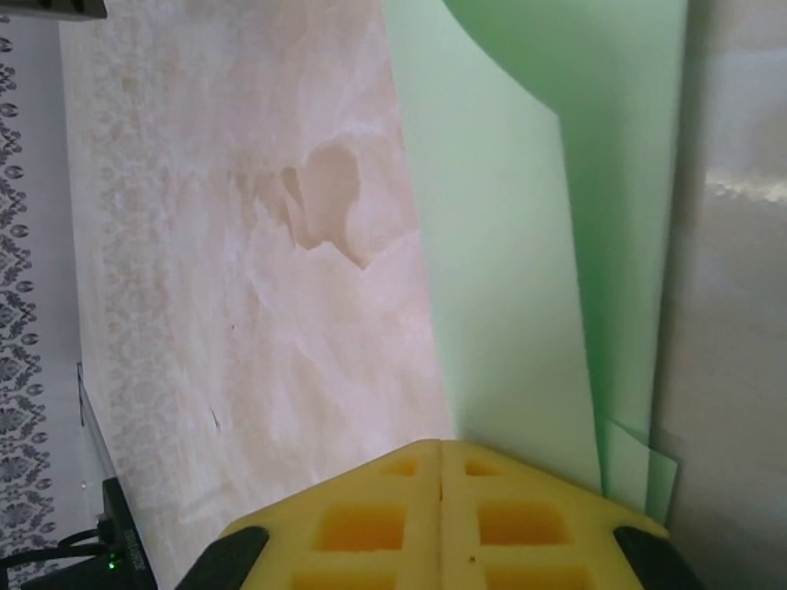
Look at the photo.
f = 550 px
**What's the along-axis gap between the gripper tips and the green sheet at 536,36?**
1.2 centimeters

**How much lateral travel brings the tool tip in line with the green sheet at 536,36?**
Right by 1.2 centimeters

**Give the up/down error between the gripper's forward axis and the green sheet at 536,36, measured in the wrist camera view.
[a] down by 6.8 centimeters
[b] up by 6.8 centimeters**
b

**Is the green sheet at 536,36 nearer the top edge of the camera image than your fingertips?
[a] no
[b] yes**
b

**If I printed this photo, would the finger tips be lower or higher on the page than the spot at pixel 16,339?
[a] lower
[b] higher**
a

